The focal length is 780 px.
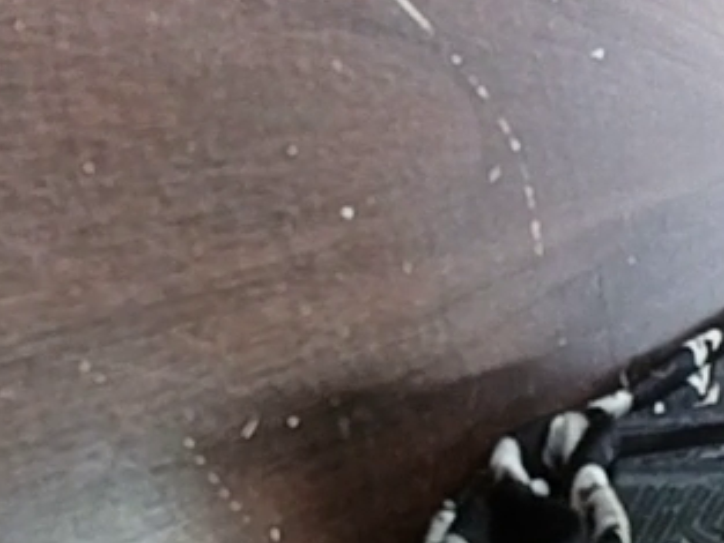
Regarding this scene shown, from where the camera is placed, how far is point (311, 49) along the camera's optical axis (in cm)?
10.0

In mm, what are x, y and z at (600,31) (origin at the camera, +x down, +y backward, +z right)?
(-54, -160, 51)

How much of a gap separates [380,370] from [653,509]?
4.7cm

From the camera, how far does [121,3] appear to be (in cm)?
8.1

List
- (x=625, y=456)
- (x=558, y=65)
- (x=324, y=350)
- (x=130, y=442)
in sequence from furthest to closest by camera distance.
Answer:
(x=558, y=65) > (x=625, y=456) > (x=324, y=350) > (x=130, y=442)

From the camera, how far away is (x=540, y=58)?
140mm

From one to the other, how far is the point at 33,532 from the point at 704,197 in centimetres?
18.1

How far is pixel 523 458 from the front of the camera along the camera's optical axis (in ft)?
0.38

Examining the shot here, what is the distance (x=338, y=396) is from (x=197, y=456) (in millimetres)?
22

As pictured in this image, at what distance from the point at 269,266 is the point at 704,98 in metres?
0.16

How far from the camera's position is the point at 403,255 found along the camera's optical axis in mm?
109

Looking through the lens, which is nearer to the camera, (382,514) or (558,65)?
(382,514)

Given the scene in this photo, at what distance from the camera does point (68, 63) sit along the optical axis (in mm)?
77

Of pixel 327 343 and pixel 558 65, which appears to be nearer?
pixel 327 343

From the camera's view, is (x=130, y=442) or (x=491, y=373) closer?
(x=130, y=442)

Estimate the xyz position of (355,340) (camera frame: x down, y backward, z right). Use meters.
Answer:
(0.009, -0.101, -0.001)

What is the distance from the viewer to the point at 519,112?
0.13 metres

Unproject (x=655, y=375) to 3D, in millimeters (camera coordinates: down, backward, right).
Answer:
(21, -153, 61)

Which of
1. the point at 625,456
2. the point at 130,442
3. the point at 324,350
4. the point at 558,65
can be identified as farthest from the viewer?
the point at 558,65

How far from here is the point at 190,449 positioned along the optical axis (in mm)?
82

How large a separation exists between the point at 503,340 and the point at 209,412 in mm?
56

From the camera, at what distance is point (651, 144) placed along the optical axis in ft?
0.56

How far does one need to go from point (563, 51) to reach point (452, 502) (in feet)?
0.30
